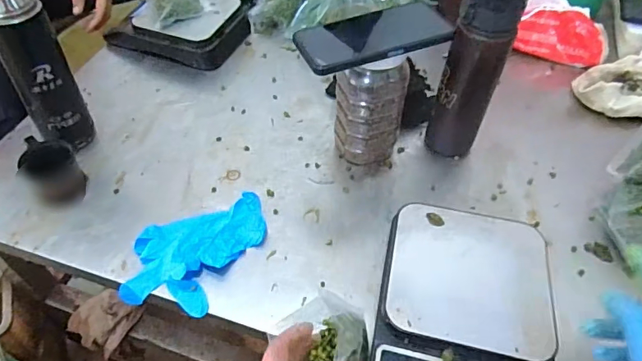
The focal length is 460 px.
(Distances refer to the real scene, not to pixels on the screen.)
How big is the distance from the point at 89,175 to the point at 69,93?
0.11m

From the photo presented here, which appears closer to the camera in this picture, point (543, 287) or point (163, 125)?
point (543, 287)

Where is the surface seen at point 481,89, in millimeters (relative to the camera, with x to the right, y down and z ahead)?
(187, -107, 548)

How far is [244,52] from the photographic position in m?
0.78

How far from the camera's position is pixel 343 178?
0.59 m

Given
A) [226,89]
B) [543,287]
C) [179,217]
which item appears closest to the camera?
[543,287]

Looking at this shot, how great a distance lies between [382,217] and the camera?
1.795 feet

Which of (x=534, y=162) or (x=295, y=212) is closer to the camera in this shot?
(x=295, y=212)

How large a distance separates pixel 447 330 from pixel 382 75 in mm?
278

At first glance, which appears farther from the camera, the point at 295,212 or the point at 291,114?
the point at 291,114

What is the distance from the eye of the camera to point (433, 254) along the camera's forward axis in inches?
18.15

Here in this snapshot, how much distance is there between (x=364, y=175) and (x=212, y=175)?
0.20 metres

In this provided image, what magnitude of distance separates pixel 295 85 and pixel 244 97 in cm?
8.2

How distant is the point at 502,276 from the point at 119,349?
0.55 metres

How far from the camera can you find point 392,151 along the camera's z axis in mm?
618

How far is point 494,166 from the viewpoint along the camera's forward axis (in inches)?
24.21

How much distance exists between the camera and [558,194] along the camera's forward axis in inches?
23.06

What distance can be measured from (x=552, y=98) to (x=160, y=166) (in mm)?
581

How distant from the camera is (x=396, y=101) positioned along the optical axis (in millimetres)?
549

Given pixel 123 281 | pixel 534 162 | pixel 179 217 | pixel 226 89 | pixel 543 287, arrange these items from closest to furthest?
pixel 543 287 < pixel 123 281 < pixel 179 217 < pixel 534 162 < pixel 226 89

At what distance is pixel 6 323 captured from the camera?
0.66m

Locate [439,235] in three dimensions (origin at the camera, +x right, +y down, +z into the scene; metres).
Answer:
(0.119, 0.056, 0.475)

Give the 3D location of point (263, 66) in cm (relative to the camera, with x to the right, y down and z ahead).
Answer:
(-9.6, -18.7, 75.0)
